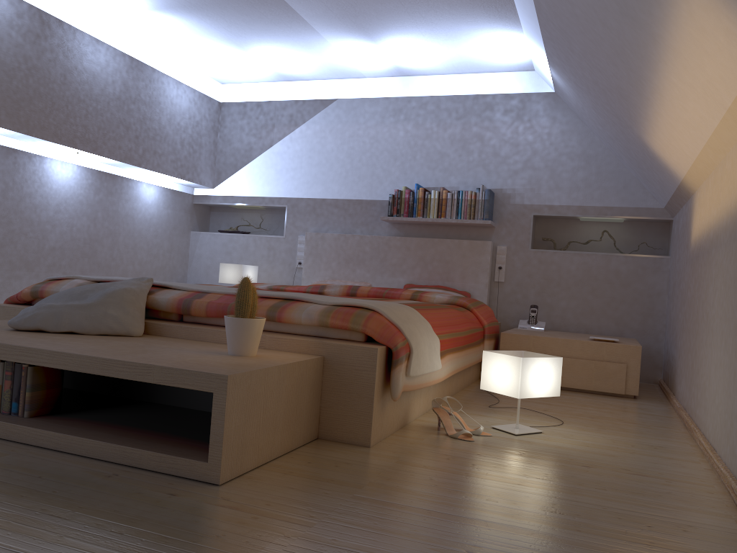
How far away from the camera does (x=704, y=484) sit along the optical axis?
2.13 m

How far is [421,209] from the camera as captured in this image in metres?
5.18

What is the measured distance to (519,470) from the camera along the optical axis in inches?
84.2

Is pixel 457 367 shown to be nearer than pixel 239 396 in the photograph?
No

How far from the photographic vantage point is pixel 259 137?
19.6 feet

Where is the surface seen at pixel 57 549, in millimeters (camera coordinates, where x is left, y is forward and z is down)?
(634, 1299, 556)

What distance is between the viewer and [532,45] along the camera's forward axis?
14.6ft

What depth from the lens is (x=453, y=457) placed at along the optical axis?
224 cm

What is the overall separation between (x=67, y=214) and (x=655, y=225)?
14.9 ft

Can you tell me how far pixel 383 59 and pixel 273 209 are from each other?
1879 mm

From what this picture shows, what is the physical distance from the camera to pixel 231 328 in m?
2.18

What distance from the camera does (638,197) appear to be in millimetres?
4816

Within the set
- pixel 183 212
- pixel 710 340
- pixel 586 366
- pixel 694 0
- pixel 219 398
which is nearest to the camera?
pixel 219 398

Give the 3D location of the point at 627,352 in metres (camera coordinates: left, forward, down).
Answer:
(-1.60, 3.93, 0.47)

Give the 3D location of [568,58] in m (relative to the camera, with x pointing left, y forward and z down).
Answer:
(-1.20, 3.83, -1.31)

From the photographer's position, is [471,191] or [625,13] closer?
[625,13]

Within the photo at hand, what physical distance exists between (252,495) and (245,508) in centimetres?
10

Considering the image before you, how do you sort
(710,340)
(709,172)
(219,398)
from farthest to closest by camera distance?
(709,172), (710,340), (219,398)

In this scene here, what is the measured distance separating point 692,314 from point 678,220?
126 centimetres

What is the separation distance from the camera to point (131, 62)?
16.3 feet

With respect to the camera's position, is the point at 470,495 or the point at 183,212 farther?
the point at 183,212

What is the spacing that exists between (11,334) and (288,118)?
3.98 m

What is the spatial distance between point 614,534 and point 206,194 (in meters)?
5.24
